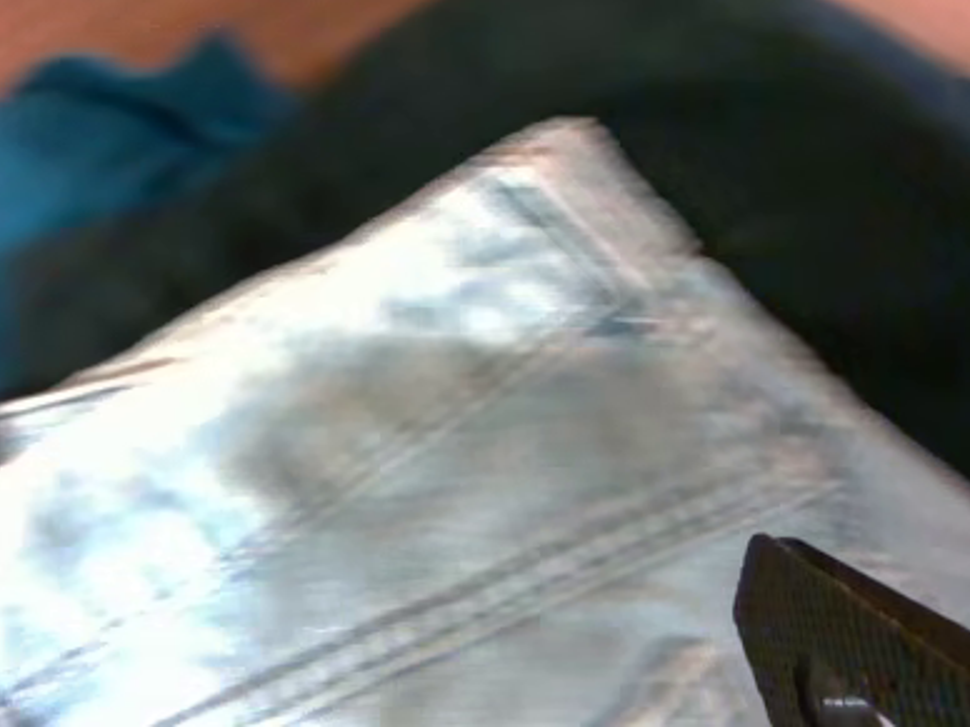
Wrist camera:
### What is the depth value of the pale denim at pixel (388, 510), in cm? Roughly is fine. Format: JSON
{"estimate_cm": 15}

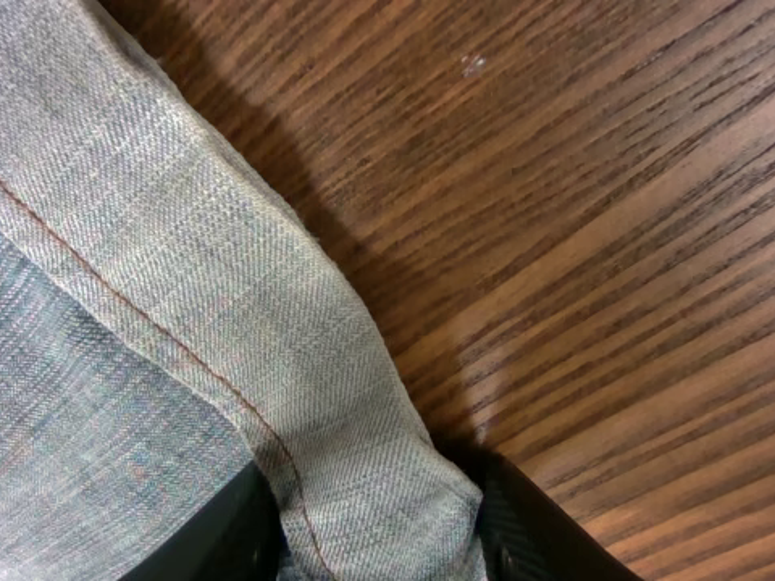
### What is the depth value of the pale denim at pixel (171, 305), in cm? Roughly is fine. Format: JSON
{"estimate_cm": 8}

